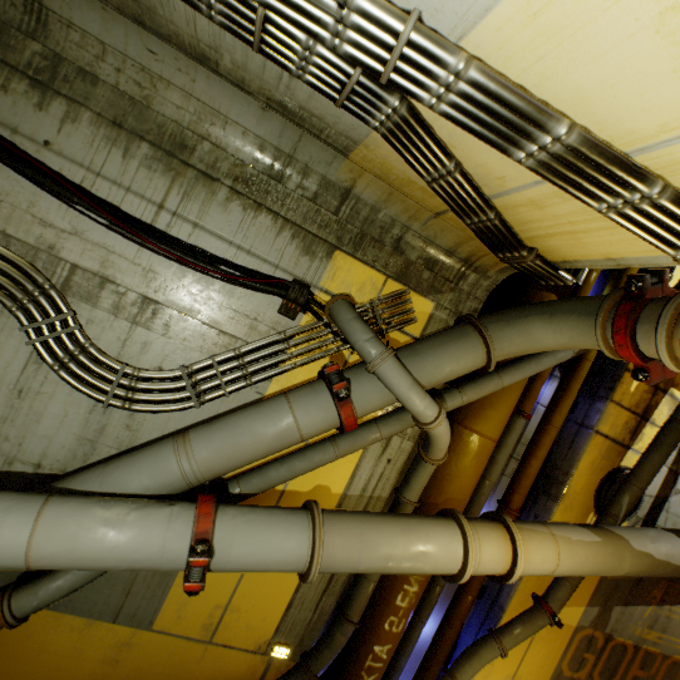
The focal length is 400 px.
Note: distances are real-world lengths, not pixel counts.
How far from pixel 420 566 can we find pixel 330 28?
397 centimetres

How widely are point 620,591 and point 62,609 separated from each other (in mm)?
7329

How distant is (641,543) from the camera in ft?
14.5

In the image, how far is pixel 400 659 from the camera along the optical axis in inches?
207

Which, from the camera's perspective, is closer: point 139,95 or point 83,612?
point 139,95

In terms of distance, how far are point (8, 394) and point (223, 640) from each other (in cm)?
345

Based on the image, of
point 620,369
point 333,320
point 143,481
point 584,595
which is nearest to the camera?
point 143,481

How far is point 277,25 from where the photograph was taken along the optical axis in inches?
86.3

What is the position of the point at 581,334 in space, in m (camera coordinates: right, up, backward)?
(2.19, 0.05, -3.69)

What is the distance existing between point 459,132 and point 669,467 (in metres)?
6.20

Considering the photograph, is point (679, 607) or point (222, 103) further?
point (679, 607)

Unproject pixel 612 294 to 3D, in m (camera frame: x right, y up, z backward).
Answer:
(2.31, 0.39, -3.46)

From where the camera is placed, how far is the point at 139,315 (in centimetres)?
378

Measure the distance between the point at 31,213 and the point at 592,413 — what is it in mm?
6885

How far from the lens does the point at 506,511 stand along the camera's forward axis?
5409 mm

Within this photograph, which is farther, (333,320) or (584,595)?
(584,595)

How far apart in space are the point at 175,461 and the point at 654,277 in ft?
13.7

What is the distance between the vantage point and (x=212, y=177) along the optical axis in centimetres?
378

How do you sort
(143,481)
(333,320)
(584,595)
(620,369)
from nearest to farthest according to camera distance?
1. (143,481)
2. (333,320)
3. (620,369)
4. (584,595)

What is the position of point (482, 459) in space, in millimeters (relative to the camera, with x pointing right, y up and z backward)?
(1674, -1409, -4788)

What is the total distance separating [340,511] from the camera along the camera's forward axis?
3.62 m

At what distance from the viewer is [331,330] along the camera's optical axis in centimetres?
423

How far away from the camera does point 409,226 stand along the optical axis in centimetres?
426
